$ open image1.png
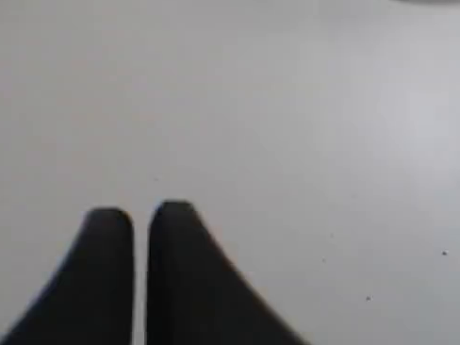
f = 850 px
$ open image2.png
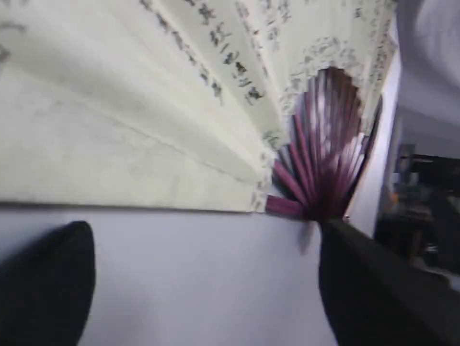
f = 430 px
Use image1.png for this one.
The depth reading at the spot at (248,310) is 9 cm.
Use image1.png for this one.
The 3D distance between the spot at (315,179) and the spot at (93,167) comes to 9 cm.
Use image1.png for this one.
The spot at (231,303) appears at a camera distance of 9 cm.
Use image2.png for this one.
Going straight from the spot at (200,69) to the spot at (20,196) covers 8 cm.
